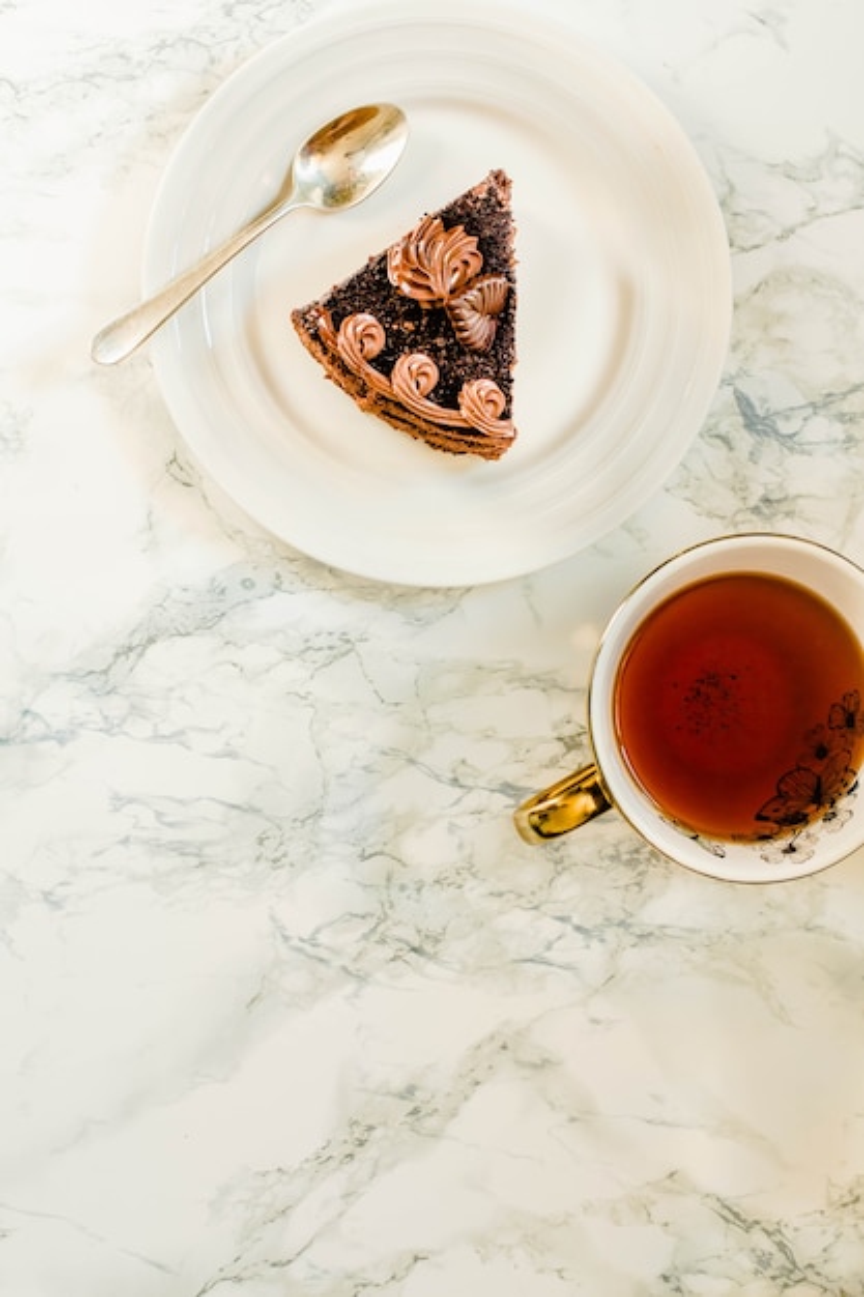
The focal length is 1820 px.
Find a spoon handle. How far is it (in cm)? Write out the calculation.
Location: (177, 293)
Endpoints: (94, 359), (293, 199)
Size in pixels = √((293 − 94)² + (359 − 199)²) = 255 px
Actual size ≈ 8.8 cm
Depth = focal length × actual size ÷ size in pixels = 1820 × 8.8 ÷ 255 = 62.8 cm
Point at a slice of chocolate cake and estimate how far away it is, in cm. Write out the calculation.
Location: (432, 326)
Endpoints: (405, 431), (490, 173)
Size in pixels = √((490 − 405)² + (431 − 173)²) = 272 px
Actual size ≈ 9.5 cm
Depth = focal length × actual size ÷ size in pixels = 1820 × 9.5 ÷ 272 = 63.6 cm
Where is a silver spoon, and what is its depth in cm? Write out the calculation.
Location: (307, 183)
Endpoints: (96, 357), (402, 112)
Size in pixels = √((402 − 96)² + (357 − 112)²) = 392 px
Actual size ≈ 13.6 cm
Depth = focal length × actual size ÷ size in pixels = 1820 × 13.6 ÷ 392 = 63.1 cm
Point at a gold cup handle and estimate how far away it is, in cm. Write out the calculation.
Location: (562, 806)
Endpoints: (519, 831), (601, 786)
Size in pixels = √((601 − 519)² + (831 − 786)²) = 94 px
Actual size ≈ 3.2 cm
Depth = focal length × actual size ÷ size in pixels = 1820 × 3.2 ÷ 94 = 62.0 cm
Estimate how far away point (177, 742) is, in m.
0.663
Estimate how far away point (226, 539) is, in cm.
66.0
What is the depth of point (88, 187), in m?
0.657
